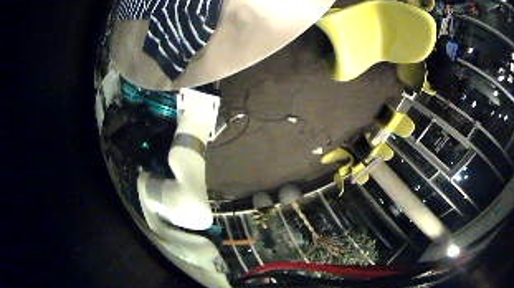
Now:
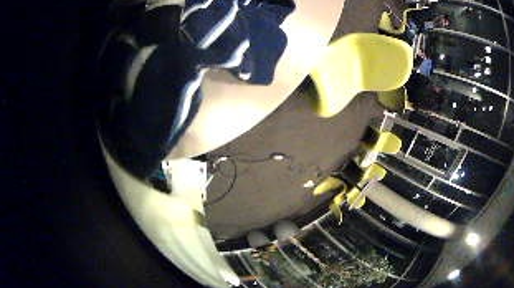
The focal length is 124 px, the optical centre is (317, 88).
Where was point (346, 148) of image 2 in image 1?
[359, 122]
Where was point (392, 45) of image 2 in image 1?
[417, 16]
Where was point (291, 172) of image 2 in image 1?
[303, 137]
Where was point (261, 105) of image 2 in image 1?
[276, 37]
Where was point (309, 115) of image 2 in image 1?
[327, 81]
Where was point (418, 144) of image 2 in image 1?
[431, 133]
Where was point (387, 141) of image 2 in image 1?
[401, 123]
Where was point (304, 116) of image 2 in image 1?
[322, 82]
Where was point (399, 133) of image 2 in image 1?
[414, 117]
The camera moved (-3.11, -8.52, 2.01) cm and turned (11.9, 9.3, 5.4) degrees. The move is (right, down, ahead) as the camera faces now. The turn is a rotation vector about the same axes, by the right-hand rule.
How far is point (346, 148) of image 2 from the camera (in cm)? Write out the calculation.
Match in image 1: (359, 122)
Lens distortion: small
Corrected for the turn = (359, 122) rotated by (-11.9, -9.3, -5.4) degrees = (344, 146)
Parallax in x = 344 - 346 = -2 px, too small to triangulate
Estimated depth ≈ 219.9 cm
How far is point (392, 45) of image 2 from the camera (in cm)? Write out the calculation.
Match in image 1: (417, 16)
Lens distortion: too large to triangulate
Estimated depth ≈ 68.1 cm
